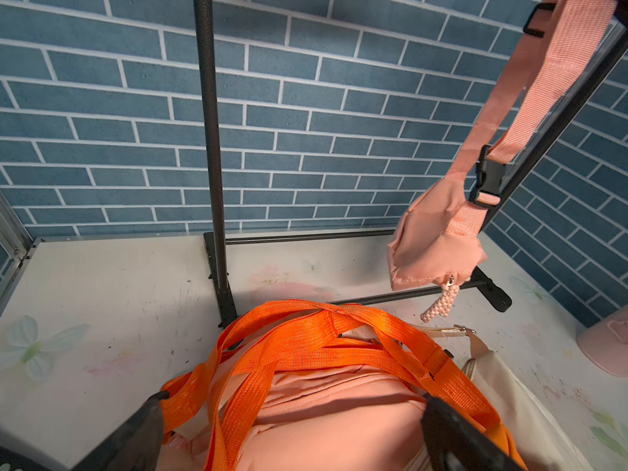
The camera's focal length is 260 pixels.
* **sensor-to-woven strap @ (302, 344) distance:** 30.5 centimetres
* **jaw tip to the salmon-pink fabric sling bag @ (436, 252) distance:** 36.1 centimetres
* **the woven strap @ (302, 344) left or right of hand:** right
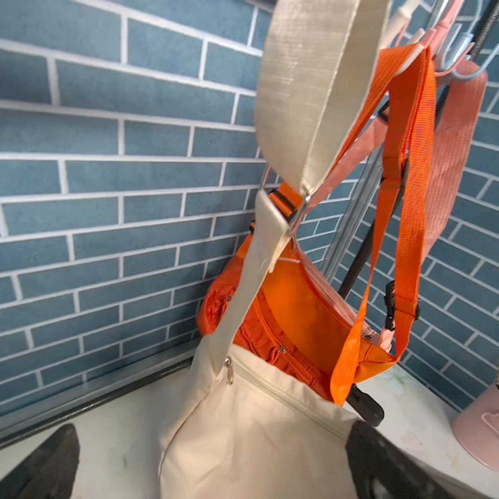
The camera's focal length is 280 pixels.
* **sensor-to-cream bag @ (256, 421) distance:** 28.7 centimetres
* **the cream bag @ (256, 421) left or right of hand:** right
